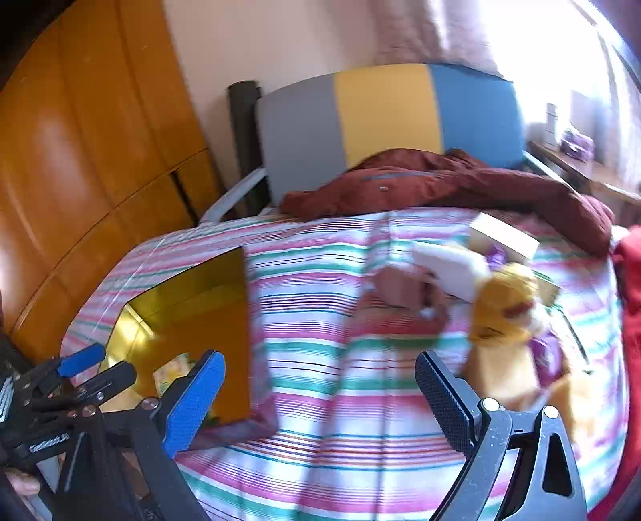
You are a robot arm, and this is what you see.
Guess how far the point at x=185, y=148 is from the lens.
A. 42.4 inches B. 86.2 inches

A. 42.4 inches

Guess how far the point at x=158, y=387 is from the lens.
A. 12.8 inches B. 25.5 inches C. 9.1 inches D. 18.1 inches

C. 9.1 inches

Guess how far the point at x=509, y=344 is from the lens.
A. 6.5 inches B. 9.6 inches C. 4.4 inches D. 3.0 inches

A. 6.5 inches

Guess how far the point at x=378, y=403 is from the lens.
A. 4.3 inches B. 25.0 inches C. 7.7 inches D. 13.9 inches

C. 7.7 inches

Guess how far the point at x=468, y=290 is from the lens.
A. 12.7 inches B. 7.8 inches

B. 7.8 inches

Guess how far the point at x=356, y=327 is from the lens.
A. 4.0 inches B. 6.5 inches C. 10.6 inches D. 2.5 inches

C. 10.6 inches

